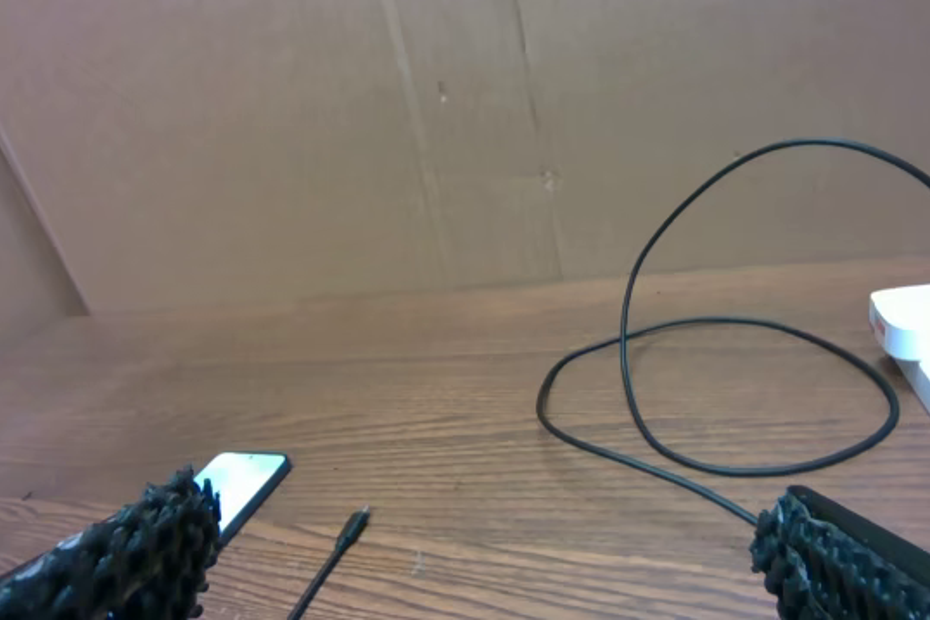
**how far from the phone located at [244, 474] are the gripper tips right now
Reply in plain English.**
The gap from the gripper tips to the phone located at [244, 474] is around 0.399 m.

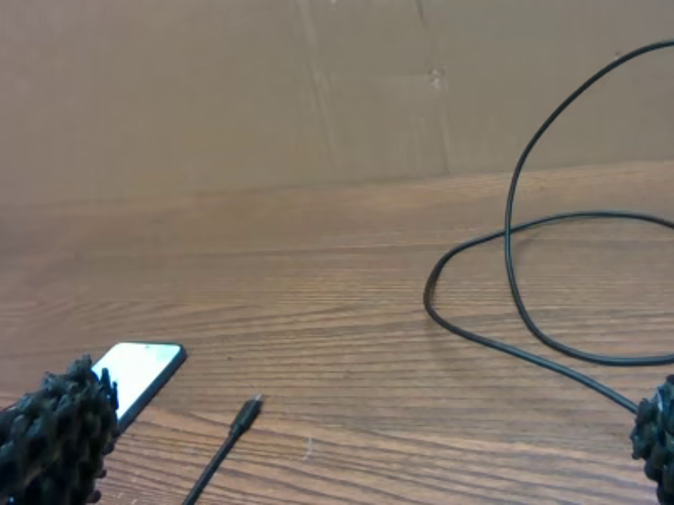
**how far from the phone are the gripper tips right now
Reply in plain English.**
The gap from the gripper tips to the phone is around 0.398 m.

